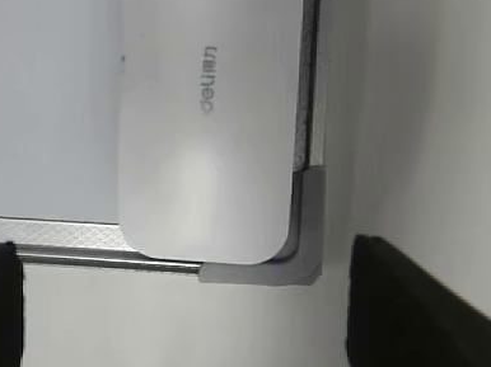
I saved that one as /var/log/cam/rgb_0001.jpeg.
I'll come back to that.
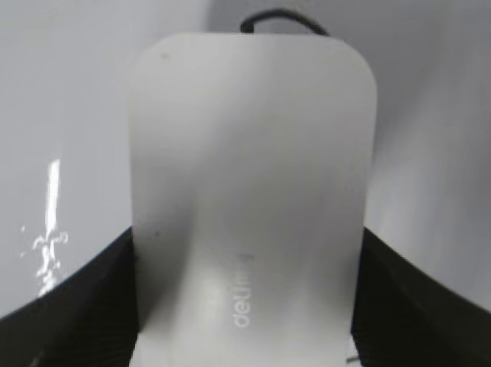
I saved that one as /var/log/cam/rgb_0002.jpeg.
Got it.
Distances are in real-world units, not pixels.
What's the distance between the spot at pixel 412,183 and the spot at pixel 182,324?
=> around 4.2 inches
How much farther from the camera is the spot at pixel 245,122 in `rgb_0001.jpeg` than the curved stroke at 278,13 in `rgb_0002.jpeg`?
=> 2.9 inches
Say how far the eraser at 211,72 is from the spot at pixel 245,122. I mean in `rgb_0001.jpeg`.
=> around 0.8 inches
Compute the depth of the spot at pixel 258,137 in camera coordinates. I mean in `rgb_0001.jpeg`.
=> around 8.6 inches
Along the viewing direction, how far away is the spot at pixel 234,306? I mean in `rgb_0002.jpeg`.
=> around 4.2 inches
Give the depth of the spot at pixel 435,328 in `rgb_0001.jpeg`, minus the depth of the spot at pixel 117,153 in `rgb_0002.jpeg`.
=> -3.3 inches
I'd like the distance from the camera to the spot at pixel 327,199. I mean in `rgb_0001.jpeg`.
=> around 10.1 inches
